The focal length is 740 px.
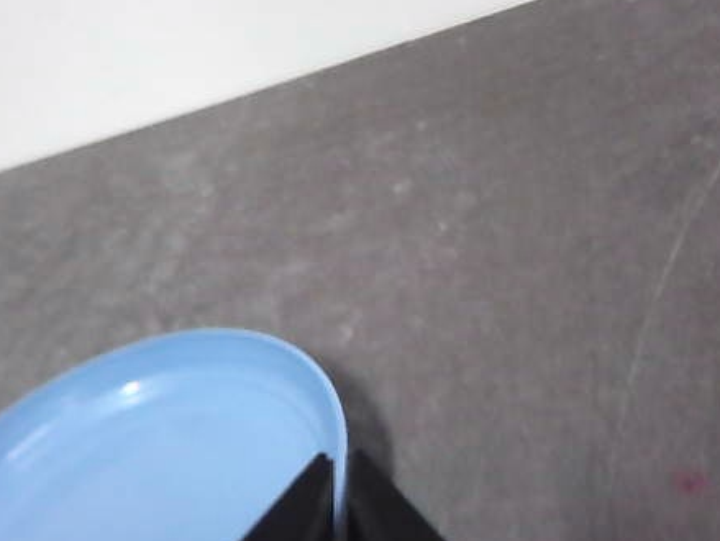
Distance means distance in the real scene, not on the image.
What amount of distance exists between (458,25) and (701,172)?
1.180ft

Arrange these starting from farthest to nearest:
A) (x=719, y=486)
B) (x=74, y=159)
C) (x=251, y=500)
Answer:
(x=74, y=159) > (x=251, y=500) > (x=719, y=486)

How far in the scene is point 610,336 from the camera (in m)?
0.30

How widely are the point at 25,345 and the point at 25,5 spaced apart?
0.37m

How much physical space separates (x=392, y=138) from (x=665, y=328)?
0.28m

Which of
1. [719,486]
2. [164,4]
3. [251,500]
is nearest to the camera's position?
[719,486]

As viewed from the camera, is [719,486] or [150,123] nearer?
[719,486]

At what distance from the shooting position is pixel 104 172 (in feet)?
2.18

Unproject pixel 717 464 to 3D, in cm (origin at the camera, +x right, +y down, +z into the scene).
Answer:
(11.3, 6.2, 23.6)

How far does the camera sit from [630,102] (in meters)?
0.45

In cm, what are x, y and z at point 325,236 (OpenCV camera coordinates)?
(-2.0, -2.0, 43.7)

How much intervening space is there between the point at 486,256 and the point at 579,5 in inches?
13.52

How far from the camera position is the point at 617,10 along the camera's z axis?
584 mm

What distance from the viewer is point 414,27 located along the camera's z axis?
2.230ft

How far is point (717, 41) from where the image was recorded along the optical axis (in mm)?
486

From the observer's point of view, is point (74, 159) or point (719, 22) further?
point (74, 159)

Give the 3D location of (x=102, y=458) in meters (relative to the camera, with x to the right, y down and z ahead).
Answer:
(-0.116, 0.084, 0.326)

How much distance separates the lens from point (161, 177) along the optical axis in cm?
60.5

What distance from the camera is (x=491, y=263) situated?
363 mm

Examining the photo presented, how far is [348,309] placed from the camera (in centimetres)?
36.9

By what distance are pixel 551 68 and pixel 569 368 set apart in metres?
0.31

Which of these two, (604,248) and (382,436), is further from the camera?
(604,248)

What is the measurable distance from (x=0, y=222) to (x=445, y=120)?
15.63 inches
